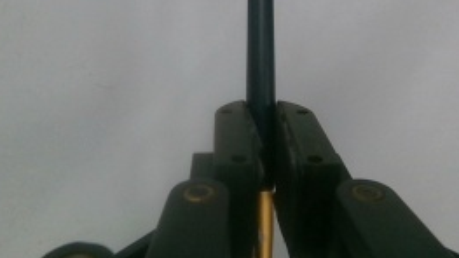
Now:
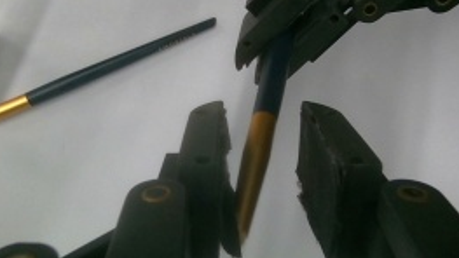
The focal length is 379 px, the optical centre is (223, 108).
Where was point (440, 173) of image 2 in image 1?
out of view
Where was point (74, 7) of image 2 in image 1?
out of view
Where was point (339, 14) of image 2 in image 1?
moved
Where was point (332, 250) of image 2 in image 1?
on the gripper
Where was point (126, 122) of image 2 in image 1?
out of view
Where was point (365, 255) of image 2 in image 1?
on the gripper
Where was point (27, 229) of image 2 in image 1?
out of view
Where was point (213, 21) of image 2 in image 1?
out of view
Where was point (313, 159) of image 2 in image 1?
on the gripper
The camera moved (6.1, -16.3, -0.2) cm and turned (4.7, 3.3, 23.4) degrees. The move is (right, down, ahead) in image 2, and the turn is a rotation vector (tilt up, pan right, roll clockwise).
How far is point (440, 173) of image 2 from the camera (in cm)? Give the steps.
In image 1: out of view, so can't triangulate
Depth by eye ≈ 22.9 cm
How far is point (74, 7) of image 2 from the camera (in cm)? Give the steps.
In image 1: out of view, so can't triangulate
Depth by eye ≈ 20.7 cm
